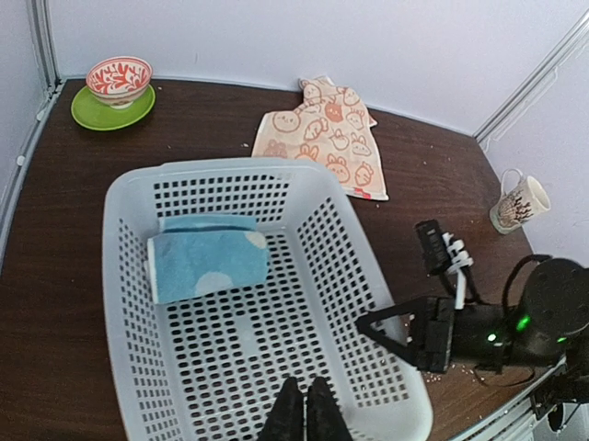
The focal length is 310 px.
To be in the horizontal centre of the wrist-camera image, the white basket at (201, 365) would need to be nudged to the right.
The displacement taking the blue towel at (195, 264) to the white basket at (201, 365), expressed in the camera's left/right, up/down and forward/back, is 0 cm right, 11 cm down and 1 cm back.
